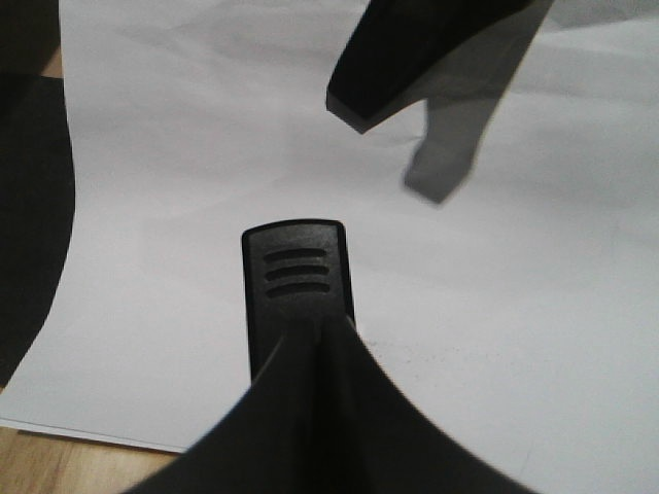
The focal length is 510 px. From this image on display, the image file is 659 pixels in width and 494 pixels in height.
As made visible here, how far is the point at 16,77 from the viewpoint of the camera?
323mm

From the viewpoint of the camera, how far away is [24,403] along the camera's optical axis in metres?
0.220

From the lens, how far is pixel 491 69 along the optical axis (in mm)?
303

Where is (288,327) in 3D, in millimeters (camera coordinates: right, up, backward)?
(-7, -23, -109)

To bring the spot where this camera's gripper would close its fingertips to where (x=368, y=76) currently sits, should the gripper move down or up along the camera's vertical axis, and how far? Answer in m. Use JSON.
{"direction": "up", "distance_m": 0.083}

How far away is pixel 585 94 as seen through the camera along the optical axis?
11.72 inches

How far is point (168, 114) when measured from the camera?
30.5 centimetres

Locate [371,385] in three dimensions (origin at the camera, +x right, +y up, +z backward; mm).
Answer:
(9, -27, -85)

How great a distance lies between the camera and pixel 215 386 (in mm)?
221

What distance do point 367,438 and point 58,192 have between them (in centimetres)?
25.4

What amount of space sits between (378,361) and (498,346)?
52mm

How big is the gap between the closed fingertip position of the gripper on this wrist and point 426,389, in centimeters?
10.8

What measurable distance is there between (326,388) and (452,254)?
0.163 m

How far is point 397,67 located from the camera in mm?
184

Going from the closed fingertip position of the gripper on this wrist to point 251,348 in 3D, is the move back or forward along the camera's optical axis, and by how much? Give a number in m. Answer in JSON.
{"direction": "forward", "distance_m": 0.029}

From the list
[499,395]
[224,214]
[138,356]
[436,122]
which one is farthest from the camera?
[436,122]

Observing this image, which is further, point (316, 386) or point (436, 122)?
point (436, 122)

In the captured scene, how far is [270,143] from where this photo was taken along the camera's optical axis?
0.949 ft

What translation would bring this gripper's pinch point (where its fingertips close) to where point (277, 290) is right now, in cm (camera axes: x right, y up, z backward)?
(-1.3, 1.0, -2.7)

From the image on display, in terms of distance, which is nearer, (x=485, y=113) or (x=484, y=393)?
(x=484, y=393)

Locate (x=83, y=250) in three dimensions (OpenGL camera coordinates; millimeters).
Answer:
(-119, -14, -258)

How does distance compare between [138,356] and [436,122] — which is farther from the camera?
[436,122]

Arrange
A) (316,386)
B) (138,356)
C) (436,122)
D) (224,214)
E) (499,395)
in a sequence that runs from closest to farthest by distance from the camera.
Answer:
(316,386), (499,395), (138,356), (224,214), (436,122)

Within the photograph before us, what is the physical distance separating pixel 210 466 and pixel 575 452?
18.3cm

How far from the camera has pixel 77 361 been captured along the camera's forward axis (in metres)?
0.229

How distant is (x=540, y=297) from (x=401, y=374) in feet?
0.237

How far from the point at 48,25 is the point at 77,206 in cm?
18.4
